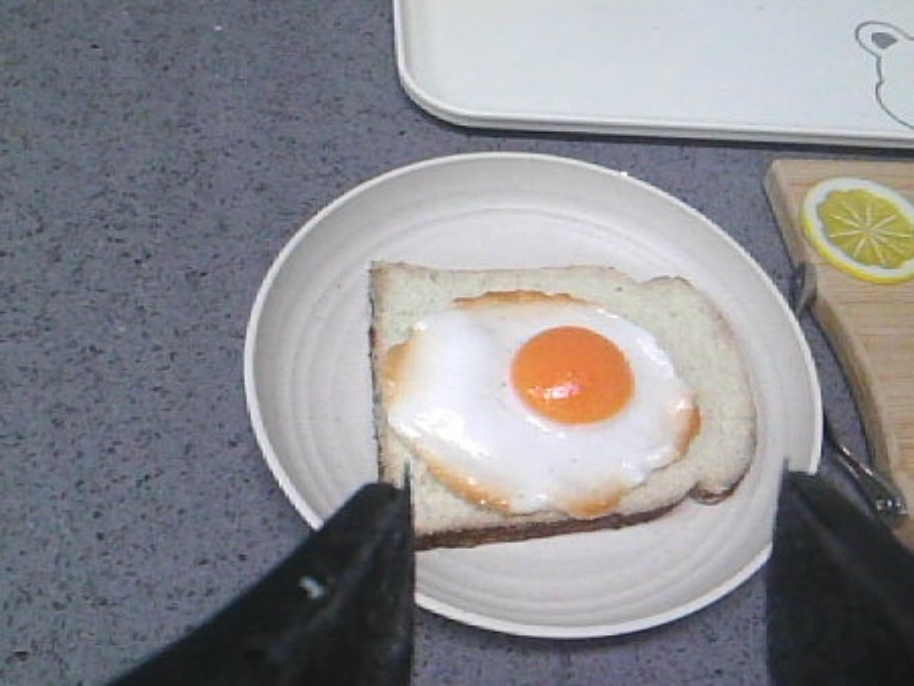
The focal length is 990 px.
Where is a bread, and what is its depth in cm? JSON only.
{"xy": [664, 304], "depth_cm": 37.5}
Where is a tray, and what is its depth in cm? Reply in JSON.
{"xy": [751, 5], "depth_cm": 55.2}
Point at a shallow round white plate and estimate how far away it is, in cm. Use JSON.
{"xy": [468, 211], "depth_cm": 39.7}
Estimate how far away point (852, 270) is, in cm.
41.1
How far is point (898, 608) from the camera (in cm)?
8.5
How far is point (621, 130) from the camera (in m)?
0.45
